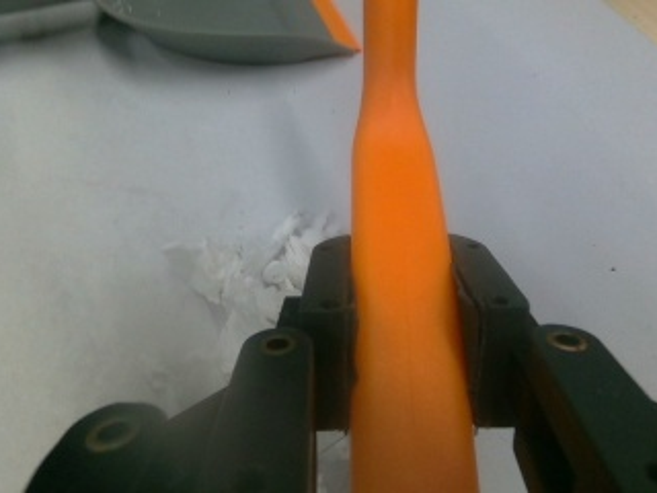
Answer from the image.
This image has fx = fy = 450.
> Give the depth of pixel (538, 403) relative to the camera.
That's 6.4 cm.
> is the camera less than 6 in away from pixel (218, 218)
no
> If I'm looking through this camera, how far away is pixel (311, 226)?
I'd say 21.3 cm.
